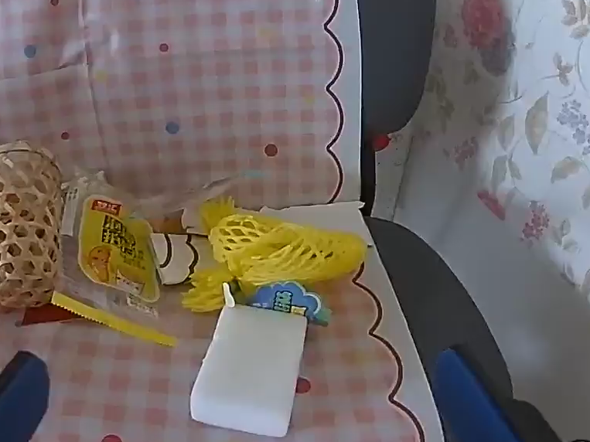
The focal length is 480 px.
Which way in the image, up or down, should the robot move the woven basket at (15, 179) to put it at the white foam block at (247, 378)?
down

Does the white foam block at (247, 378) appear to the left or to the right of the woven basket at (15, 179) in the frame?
right

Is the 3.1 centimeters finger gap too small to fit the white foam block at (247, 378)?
yes

